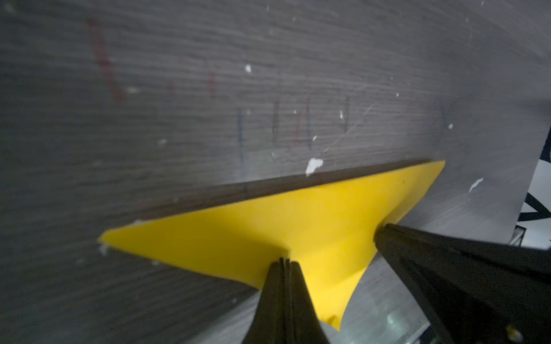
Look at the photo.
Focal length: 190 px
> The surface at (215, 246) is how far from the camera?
7.7 cm.
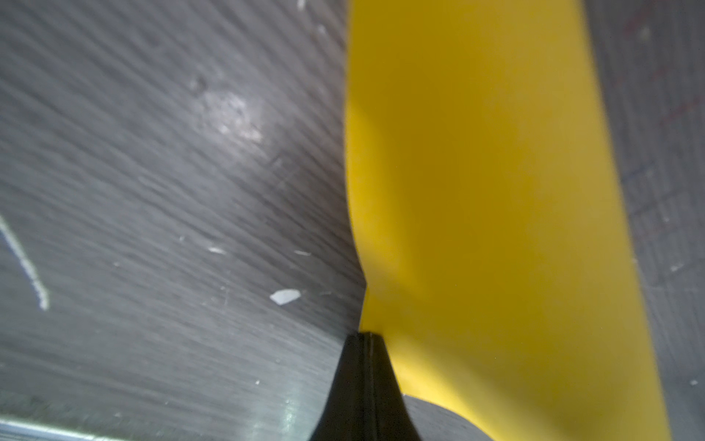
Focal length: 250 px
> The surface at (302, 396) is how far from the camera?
11.6 cm.
